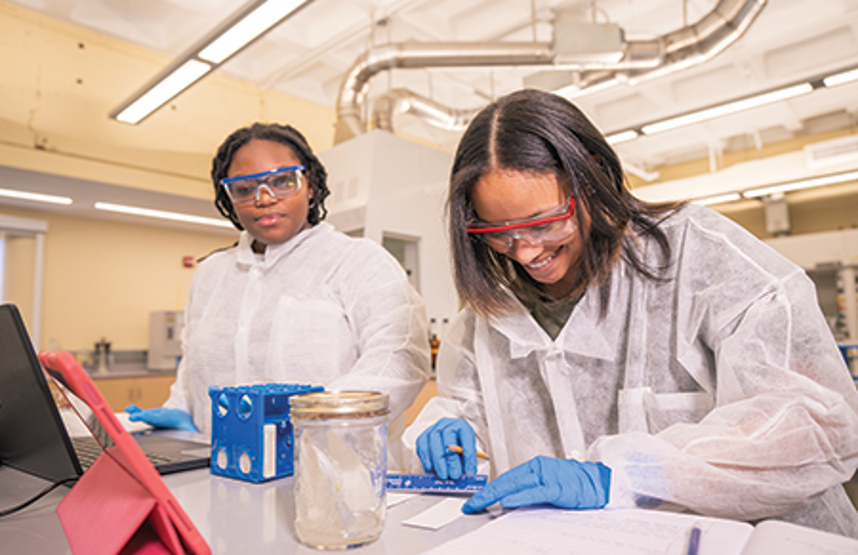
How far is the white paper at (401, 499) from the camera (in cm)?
81.4
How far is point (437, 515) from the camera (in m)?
0.732
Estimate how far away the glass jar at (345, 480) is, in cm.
64.5
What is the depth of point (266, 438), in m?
0.896
